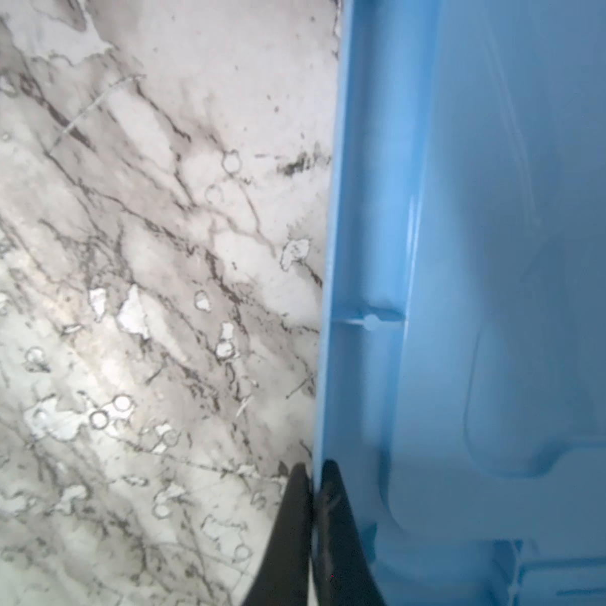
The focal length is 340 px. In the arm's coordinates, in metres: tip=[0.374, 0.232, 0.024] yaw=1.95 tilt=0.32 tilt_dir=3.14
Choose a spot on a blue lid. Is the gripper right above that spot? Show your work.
Blue lid: at (562, 360)
Going straight down, the gripper lands at: (300, 460)
Offset right in the image ≈ 0.075 m
Offset up in the image ≈ 0.031 m
Image right, in the arm's axes = (cos(yaw), sin(yaw)) = (cos(1.95), sin(1.95)) = (-0.370, 0.929)
Image up, in the arm's axes = (-sin(yaw), cos(yaw)) = (-0.929, -0.370)
Move = offset right × image right + offset up × image up = 0.075 × (-0.370, 0.929) + 0.031 × (-0.929, -0.370) = (-0.057, 0.058) m
Goal = tip + move = (0.374, 0.232) + (-0.057, 0.058) = (0.317, 0.290) m
Length of the move = √((-0.057)² + 0.058²) = 0.081 m
Lined up (within 0.02 m)? 0.081 ≥ 0.02, so no
